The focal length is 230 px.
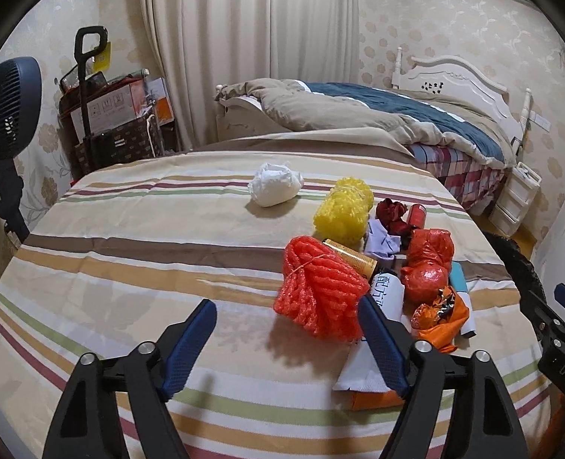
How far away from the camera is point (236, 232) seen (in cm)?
23.4

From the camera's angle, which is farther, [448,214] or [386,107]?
[386,107]

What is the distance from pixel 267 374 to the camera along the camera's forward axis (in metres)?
0.13

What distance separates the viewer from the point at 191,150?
40.9 cm

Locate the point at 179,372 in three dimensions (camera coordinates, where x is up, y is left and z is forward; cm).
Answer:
(-5.0, 3.7, 6.3)

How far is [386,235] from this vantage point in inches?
8.21

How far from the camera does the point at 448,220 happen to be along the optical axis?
0.25m

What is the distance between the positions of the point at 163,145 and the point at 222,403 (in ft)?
5.89

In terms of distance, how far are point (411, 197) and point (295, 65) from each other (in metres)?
2.09

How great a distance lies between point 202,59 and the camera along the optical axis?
4.509 ft

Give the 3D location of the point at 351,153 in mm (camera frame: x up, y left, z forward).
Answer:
(138, -125, 388)

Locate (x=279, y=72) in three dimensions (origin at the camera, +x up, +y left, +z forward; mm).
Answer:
(1416, 26, 1709)

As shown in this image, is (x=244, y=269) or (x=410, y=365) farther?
(x=244, y=269)

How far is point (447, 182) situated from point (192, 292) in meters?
0.92

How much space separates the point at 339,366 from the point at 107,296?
21.0 cm

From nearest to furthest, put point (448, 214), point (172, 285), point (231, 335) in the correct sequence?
point (231, 335) < point (172, 285) < point (448, 214)

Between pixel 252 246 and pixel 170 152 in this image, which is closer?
pixel 252 246

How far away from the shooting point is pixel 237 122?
1.25 meters

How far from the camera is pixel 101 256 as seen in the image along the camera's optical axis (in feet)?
0.66

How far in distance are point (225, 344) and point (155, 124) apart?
4.515 ft

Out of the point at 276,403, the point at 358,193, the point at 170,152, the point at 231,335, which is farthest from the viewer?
the point at 170,152

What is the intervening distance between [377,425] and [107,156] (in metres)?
0.93

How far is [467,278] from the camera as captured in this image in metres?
0.18
